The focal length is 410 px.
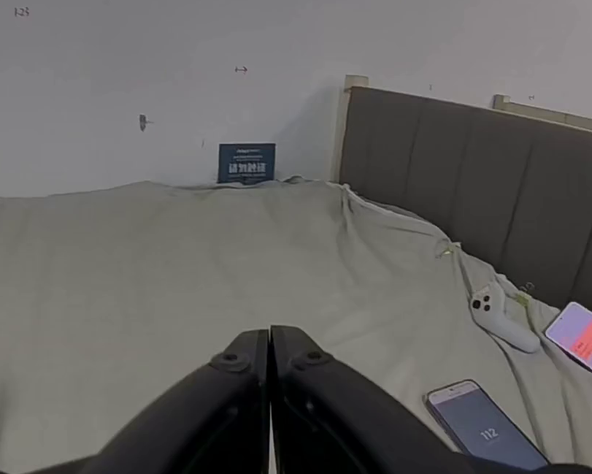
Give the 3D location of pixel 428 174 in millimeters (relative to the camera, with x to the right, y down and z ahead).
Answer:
(292, -131, 880)

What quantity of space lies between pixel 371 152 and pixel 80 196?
748 mm

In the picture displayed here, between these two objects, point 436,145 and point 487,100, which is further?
point 487,100

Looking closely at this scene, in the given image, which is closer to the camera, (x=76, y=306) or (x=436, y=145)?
(x=76, y=306)

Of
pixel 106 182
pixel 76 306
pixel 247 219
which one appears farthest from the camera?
pixel 106 182

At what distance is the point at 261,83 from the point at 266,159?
0.228 metres

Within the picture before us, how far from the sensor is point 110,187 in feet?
3.428

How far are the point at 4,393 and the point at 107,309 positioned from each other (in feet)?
0.660

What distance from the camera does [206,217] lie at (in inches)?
34.90

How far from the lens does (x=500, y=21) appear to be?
57.03 inches

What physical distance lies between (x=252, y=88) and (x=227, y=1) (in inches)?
10.11

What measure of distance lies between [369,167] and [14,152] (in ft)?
3.063

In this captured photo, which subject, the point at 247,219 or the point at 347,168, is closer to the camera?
the point at 247,219

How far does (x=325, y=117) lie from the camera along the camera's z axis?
1258mm

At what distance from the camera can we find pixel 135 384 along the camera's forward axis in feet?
1.418

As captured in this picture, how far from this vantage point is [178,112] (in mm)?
1050

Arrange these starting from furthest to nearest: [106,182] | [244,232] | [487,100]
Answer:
[487,100], [106,182], [244,232]

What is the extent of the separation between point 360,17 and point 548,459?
4.055ft

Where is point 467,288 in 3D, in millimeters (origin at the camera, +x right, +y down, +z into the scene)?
(286, 95, 666)

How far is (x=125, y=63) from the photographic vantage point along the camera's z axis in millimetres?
935

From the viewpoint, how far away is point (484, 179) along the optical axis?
29.25 inches

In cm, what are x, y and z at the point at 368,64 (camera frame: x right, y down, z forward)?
(24.0, -55.0, 125.1)

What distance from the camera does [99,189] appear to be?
103.1cm
